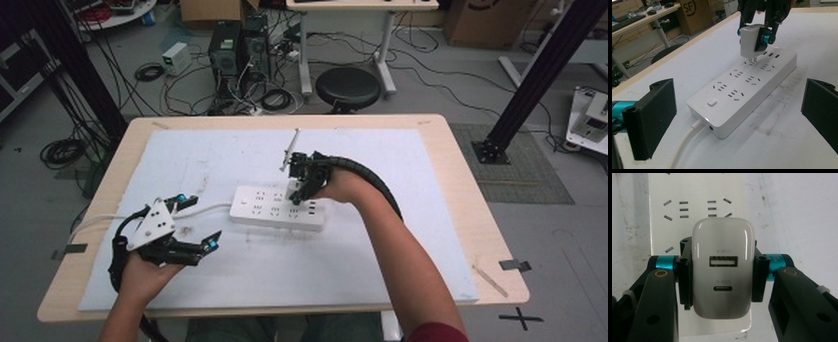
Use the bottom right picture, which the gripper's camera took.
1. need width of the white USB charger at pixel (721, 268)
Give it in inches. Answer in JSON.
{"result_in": 1.3}
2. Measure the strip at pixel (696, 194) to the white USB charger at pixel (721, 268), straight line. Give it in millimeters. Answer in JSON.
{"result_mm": 83}
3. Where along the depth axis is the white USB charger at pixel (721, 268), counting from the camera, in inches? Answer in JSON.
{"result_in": 3.3}
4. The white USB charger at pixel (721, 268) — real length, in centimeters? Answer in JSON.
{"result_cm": 5.9}
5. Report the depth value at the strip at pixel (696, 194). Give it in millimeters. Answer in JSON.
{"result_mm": 137}
